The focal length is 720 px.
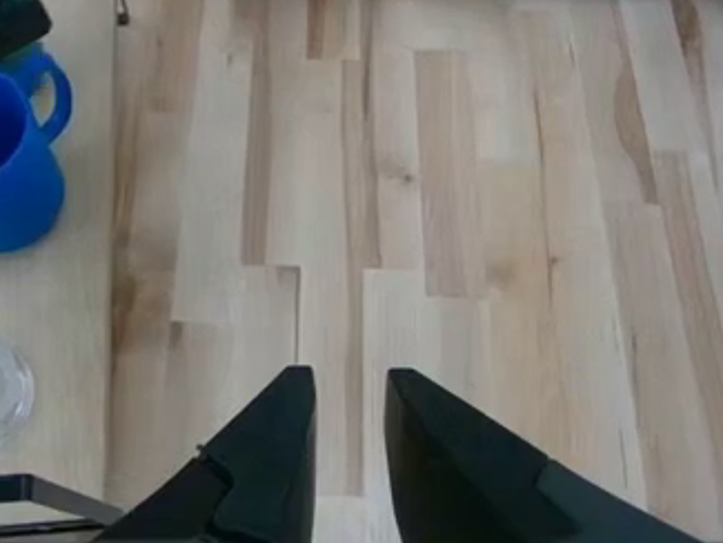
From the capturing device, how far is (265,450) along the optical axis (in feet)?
0.247

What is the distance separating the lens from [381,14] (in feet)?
2.006

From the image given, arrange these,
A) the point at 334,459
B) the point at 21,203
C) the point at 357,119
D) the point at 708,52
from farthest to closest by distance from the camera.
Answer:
the point at 708,52
the point at 357,119
the point at 334,459
the point at 21,203

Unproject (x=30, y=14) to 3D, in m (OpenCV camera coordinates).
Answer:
(-0.152, -0.118, 0.315)

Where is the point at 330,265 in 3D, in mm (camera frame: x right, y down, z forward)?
(-24, -4, 513)

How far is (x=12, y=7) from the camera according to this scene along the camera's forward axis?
30.8 centimetres

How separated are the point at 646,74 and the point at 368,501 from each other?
0.410 m

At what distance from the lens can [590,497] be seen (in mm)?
68

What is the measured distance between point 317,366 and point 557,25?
360mm

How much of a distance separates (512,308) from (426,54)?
8.89 inches

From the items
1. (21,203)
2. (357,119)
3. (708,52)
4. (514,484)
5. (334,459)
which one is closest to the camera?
(514,484)

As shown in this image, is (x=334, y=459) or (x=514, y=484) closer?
(x=514, y=484)

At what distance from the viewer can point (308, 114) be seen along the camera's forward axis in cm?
56.4

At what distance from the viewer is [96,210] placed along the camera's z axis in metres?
0.463

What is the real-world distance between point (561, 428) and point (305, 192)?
24.0cm

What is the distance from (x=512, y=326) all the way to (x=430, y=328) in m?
0.057

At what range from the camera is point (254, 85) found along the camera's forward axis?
57.0 centimetres

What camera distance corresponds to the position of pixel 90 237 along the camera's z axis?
45.5 cm

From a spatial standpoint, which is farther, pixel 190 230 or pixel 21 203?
pixel 190 230

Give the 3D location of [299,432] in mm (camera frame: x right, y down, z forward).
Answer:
(-7, 18, 81)

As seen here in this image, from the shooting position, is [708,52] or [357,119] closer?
[357,119]

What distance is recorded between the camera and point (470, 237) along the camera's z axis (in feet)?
1.748

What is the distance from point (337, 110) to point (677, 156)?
264mm
